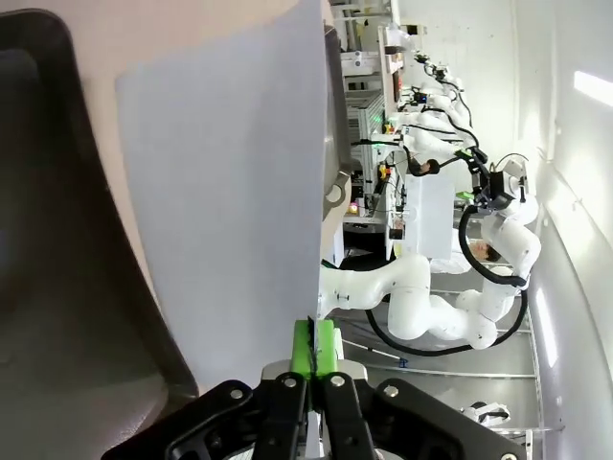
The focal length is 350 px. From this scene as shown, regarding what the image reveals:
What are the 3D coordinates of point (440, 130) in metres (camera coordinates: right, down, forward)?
(1.096, -0.815, 2.564)

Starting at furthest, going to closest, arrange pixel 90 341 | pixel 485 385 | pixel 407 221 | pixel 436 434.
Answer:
pixel 485 385, pixel 407 221, pixel 90 341, pixel 436 434

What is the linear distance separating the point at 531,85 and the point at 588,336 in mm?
3487

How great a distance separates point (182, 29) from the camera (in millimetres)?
309

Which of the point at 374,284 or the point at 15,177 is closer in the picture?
the point at 15,177

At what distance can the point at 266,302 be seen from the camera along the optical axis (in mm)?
169

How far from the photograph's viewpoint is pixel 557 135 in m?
3.24

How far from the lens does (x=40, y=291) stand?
0.621 feet

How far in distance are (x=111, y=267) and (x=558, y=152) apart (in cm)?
446.7

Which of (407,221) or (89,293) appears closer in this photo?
(89,293)

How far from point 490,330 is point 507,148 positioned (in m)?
4.86

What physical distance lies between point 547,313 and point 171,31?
435.2 cm

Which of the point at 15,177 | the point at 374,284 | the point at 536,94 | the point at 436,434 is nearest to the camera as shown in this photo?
the point at 436,434

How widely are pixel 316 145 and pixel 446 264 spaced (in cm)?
277.4

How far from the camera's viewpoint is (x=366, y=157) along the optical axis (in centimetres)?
231.3

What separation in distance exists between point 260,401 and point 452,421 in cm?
5.7

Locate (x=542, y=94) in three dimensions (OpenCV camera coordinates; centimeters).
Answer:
(317.2, -183.0, 356.3)

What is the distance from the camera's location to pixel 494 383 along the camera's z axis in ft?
10.47

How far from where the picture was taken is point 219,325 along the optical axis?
0.20 meters

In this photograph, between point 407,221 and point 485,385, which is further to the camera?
point 485,385

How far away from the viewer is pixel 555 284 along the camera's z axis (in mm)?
3179

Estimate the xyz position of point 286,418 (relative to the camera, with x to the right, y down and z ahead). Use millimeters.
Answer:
(-5, 51, 85)

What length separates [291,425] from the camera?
82mm
